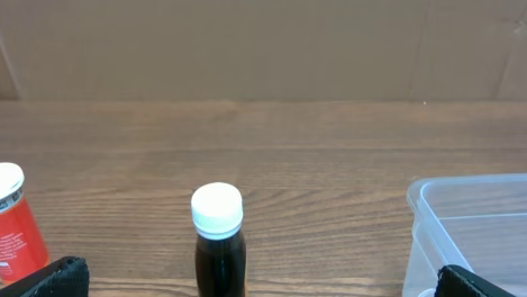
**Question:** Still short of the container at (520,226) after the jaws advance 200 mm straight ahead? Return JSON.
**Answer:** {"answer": false}

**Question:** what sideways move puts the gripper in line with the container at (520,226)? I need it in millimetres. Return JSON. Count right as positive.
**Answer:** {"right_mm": 190}

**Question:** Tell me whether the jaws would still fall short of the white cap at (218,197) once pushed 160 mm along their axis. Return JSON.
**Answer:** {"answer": false}

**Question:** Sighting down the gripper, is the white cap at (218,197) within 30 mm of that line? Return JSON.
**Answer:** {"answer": false}

